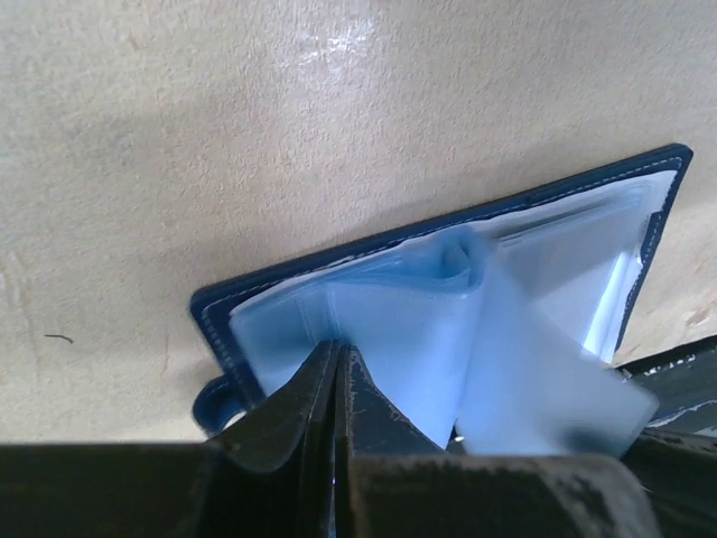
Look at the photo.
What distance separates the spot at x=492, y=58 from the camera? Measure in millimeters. Approx. 111 millimeters.
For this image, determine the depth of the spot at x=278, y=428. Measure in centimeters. Approx. 8.2 centimeters.
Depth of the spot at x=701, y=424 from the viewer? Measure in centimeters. Approx. 33.8 centimeters.
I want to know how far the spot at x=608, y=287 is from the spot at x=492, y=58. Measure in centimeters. Approx. 10.9 centimeters.
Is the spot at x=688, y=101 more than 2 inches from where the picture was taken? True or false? True.
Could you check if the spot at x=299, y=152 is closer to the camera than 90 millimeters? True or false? False.
